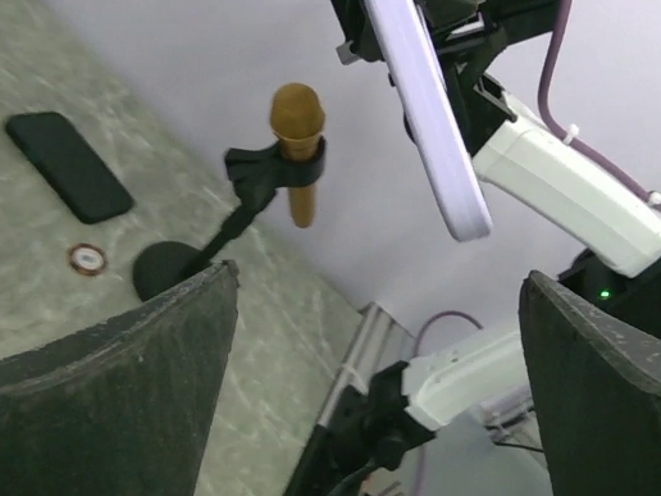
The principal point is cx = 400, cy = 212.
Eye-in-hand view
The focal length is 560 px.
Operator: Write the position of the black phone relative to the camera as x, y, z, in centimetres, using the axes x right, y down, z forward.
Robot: (-39.6, -7.6, 62.5)
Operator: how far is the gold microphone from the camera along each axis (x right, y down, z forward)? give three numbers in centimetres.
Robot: (-8.6, -8.0, 47.1)
